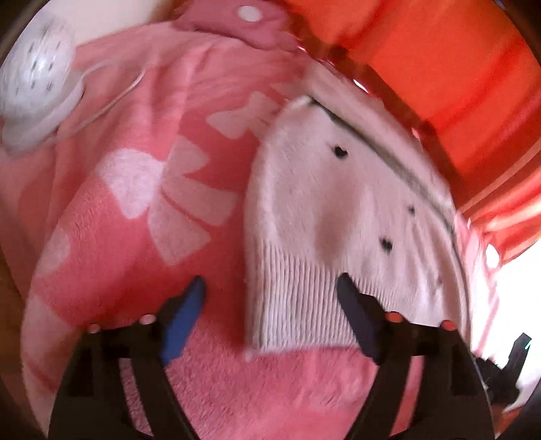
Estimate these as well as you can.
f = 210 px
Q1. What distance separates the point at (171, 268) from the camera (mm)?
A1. 118mm

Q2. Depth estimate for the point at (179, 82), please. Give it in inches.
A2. 7.0in

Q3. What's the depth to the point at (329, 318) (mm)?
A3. 136mm

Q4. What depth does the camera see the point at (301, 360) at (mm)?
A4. 125mm

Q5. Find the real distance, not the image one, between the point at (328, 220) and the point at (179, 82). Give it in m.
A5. 0.219m

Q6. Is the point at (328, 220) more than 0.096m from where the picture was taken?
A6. yes

